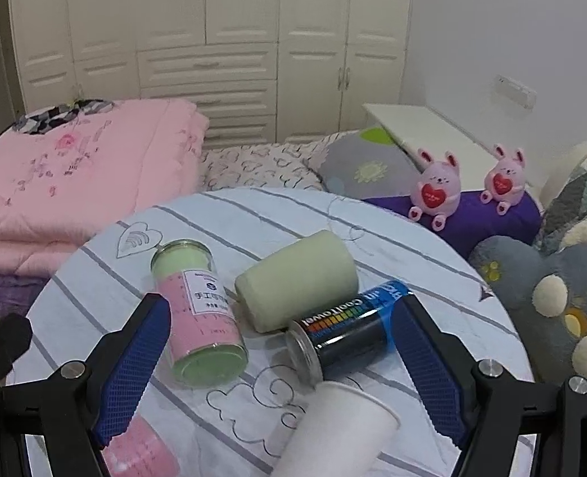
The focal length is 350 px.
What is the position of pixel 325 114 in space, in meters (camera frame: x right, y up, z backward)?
(0.197, 0.745, -1.998)

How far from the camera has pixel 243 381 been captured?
286mm

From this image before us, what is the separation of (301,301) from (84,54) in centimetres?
193.9

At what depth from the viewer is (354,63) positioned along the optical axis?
1.825 metres

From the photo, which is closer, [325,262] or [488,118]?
[325,262]

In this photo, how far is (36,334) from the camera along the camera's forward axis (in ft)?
0.945

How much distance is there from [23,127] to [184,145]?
78.2 centimetres

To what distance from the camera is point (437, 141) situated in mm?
1336

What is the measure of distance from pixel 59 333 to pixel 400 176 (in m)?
1.072

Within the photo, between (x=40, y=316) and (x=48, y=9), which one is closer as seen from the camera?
(x=40, y=316)

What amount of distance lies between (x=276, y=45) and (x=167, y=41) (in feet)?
1.960

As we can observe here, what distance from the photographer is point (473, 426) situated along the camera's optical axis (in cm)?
6.6

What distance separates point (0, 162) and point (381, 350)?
4.260 ft

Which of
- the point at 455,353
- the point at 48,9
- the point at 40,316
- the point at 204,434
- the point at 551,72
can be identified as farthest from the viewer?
the point at 48,9

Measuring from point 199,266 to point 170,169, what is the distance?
2.473 ft

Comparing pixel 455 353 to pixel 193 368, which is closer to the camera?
pixel 455 353

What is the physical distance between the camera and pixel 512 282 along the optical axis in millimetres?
676

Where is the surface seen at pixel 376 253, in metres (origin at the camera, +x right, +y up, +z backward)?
(0.103, -0.019, -0.423)

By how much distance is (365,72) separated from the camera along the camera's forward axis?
1.868 meters

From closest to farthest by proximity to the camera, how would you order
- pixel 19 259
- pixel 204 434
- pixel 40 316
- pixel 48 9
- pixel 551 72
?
pixel 204 434
pixel 40 316
pixel 19 259
pixel 551 72
pixel 48 9

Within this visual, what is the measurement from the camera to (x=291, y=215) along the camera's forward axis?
0.478m

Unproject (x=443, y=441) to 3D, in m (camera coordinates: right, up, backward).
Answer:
(0.128, -0.175, -0.239)

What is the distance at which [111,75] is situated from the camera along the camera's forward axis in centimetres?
157.6
